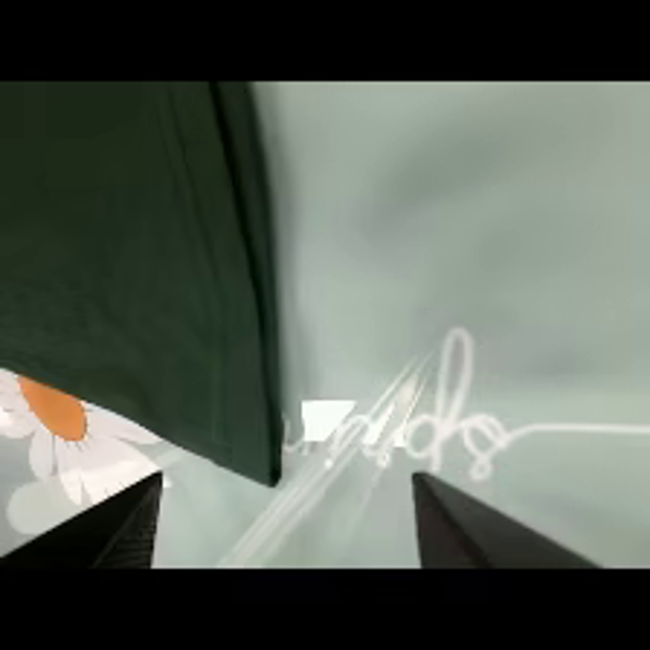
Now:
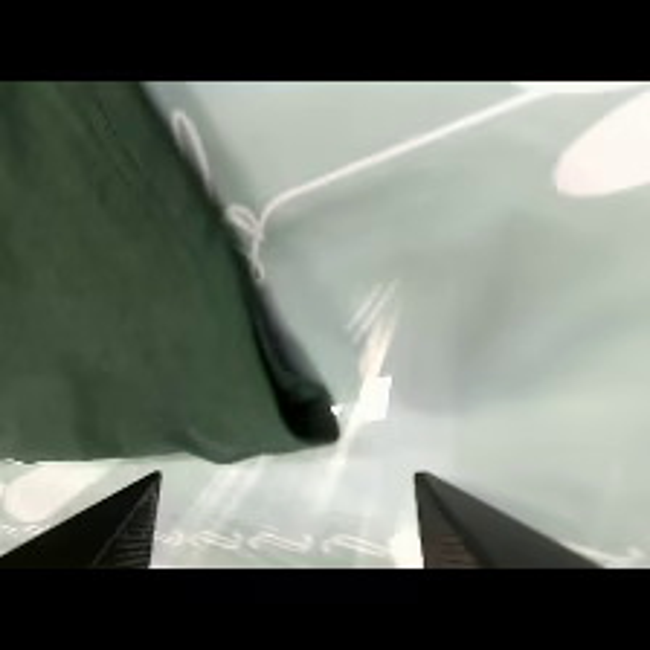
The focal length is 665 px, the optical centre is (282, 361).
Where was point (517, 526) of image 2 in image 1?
on the gripper
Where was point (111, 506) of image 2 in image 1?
on the gripper
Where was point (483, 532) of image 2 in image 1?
on the gripper
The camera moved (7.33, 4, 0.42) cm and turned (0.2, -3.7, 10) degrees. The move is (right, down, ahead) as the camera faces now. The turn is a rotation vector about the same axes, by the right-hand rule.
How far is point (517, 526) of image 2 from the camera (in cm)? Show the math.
In image 1: it moves with the camera, so can't triangulate
Depth ≈ 15.2 cm
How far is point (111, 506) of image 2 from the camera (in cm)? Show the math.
In image 1: it moves with the camera, so can't triangulate
Depth ≈ 16.5 cm
